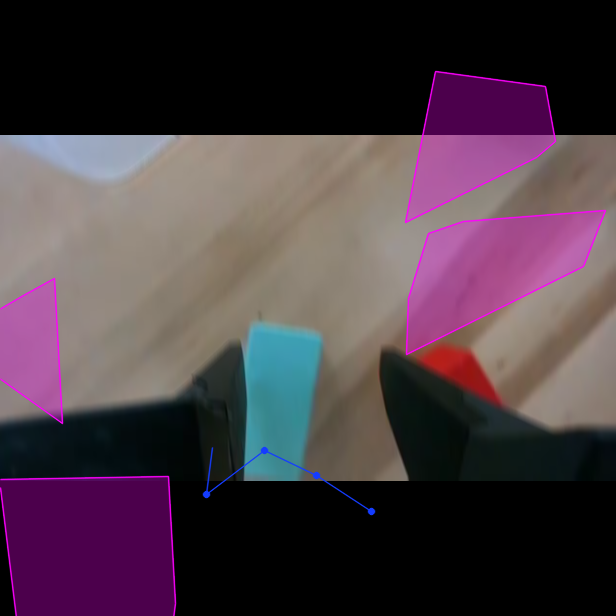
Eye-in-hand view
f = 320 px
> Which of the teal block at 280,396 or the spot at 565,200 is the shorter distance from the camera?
The teal block at 280,396
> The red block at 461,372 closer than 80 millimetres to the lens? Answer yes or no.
No
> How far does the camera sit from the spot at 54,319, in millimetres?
~145 millimetres
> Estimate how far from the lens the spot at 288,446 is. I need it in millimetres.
~141 millimetres
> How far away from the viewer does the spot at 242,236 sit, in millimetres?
~154 millimetres
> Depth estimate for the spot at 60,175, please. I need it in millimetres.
~146 millimetres
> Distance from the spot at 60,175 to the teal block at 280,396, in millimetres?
~144 millimetres
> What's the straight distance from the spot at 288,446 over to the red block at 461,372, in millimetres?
~83 millimetres
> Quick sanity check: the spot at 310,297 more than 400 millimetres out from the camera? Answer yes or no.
No
